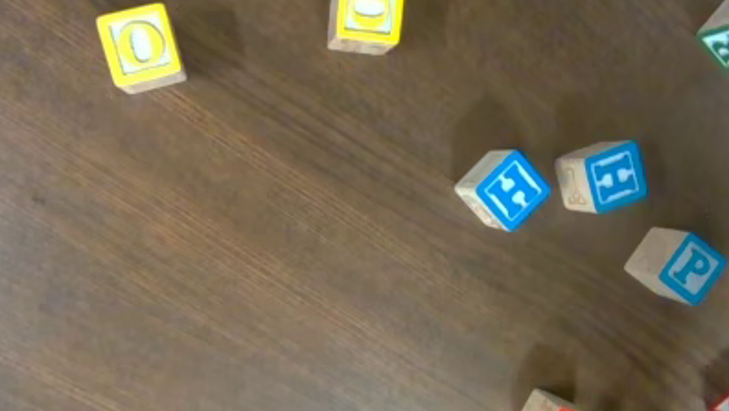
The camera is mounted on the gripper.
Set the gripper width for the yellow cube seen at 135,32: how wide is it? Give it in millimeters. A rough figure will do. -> 30 millimetres
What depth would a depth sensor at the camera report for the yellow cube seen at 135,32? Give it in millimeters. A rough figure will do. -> 261 millimetres
